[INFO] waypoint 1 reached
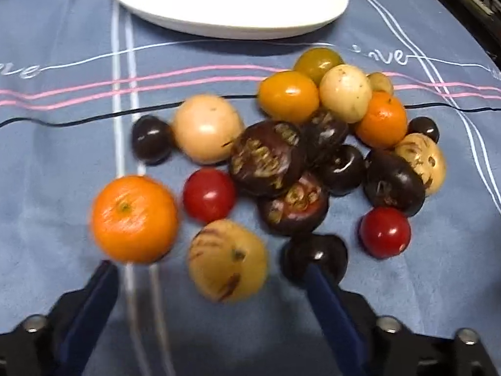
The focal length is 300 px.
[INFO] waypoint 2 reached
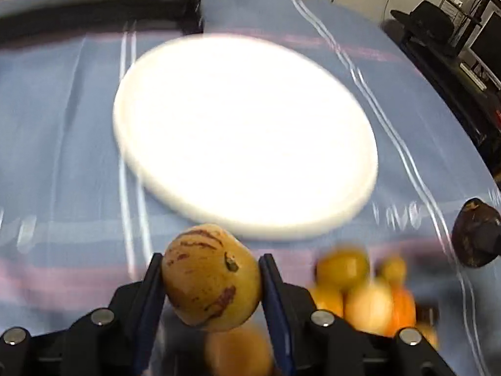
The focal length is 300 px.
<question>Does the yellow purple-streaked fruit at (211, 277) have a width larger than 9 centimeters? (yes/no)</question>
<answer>No.</answer>
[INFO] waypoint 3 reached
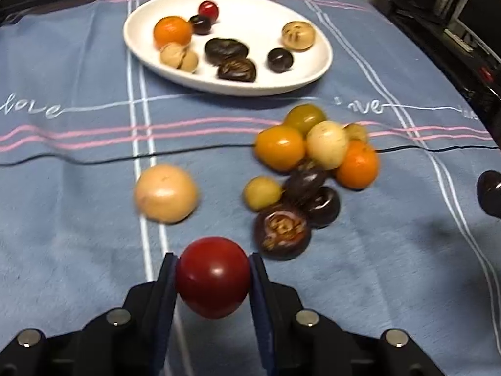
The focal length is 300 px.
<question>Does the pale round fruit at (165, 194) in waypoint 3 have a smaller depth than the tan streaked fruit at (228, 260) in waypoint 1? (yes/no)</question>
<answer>No.</answer>
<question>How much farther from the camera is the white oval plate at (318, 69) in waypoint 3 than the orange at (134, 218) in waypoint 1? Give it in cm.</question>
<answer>17.5 centimeters.</answer>
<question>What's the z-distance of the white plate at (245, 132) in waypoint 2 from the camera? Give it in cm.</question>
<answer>29.0 centimeters.</answer>
